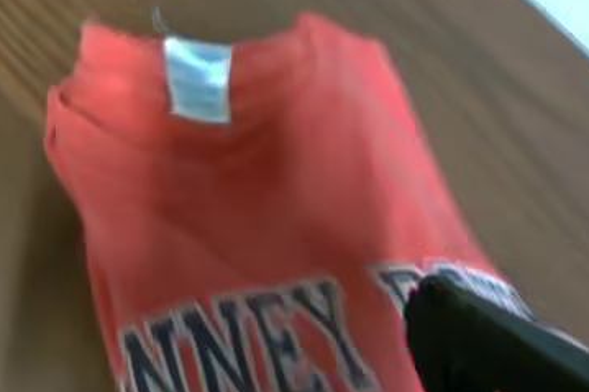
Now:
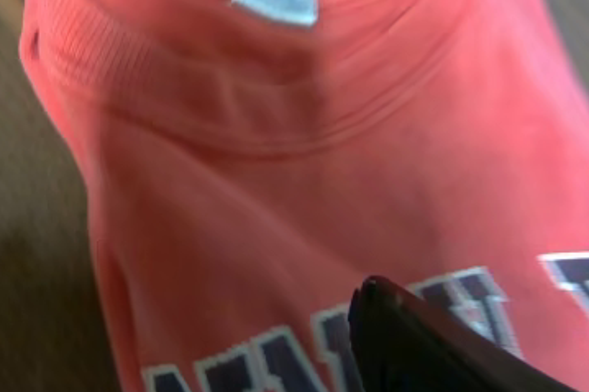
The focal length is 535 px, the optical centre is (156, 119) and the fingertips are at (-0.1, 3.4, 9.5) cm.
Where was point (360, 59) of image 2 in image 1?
[259, 142]
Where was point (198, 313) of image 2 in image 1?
[147, 296]
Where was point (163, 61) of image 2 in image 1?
[129, 152]
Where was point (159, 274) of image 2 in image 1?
[130, 273]
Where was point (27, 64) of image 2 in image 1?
[48, 152]
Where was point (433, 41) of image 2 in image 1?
[309, 128]
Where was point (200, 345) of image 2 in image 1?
[148, 313]
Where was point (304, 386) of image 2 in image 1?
[205, 334]
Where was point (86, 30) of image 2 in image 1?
[83, 136]
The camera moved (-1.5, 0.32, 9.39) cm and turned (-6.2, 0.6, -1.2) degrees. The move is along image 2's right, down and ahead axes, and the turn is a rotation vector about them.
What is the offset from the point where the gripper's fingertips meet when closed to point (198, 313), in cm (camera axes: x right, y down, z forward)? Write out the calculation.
Match in image 1: (147, 296)
Lens distortion: small
Corrected for the turn = (147, 296) rotated by (6.2, -0.6, 1.2) degrees = (139, 234)
Shift in y = 234 - 313 = -79 px
Pixels from centre = 234 - 119 = 115 px
Depth = (focal length × move down - pixels from centre × move ahead) / shift = (535 × 0.32 - 115 × 9.39) / (-79) = (171.2 - 1079.85) / (-79) = -908.65 / (-79) = 11.5 cm
Right of the camera = (x - centre x) × depth / focal length = (198 - 156) × 11.5 / 535 = 0.9 cm
Down from the camera = (y - centre y) × depth / focal length = (313 - 119) × 11.5 / 535 = 4.2 cm
Offset = (right, down, depth) - fingertips = (0.9, 4.2, 11.5) - (-0.1, 3.4, 9.5) = (1.0, 0.8, 2.0) cm
Would the fingertips close on that exact spot? maybe
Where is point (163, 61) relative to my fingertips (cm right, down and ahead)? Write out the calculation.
Match in image 1: (129, 152)
Lens distortion: small
Corrected for the turn = (129, 152) rotated by (6.2, -0.6, 1.2) degrees = (123, 93)
Shift in x = 123 - 163 = -40 px
Pixels from centre = 123 - 156 = -33 px
Depth = (focal length × move right - pixels from centre × move ahead) / shift = (535 × (-1.5) - (-33) × 9.39) / (-40) = (-802.5 - (-309.87)) / (-40) = -492.63 / (-40) = 12.3 cm
Right of the camera = (x - centre x) × depth / focal length = (163 - 156) × 12.3 / 535 = 0.2 cm
Down from the camera = (y - centre y) × depth / focal length = (61 - 119) × 12.3 / 535 = -1.3 cm
Offset = (right, down, depth) - fingertips = (0.2, -1.3, 12.3) - (-0.1, 3.4, 9.5) = (0.3, -4.7, 2.8) cm
Would the fingertips close on that exact spot? no
